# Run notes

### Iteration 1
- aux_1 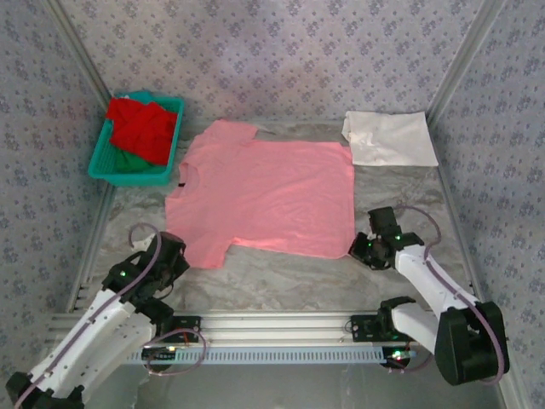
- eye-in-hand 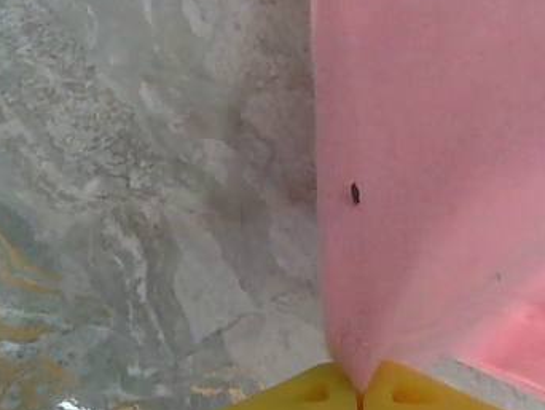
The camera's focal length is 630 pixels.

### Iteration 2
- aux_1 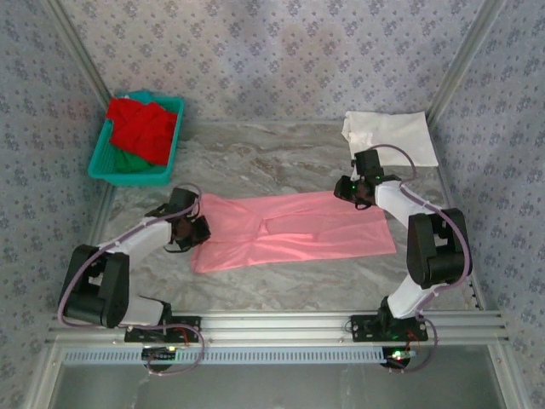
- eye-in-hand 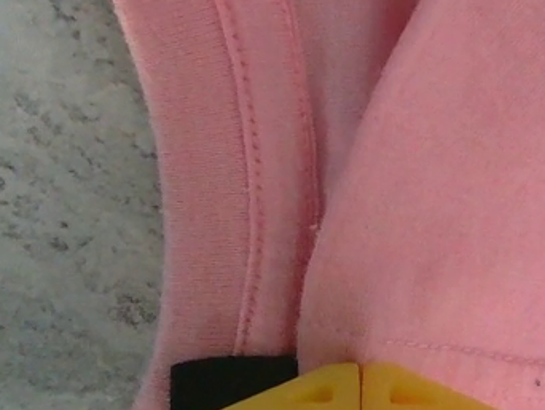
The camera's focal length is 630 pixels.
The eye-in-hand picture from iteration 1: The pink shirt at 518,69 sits eighteen centimetres from the camera.
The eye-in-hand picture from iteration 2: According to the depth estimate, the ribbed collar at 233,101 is nine centimetres from the camera.
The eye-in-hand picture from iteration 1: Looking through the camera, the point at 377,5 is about seventeen centimetres away.
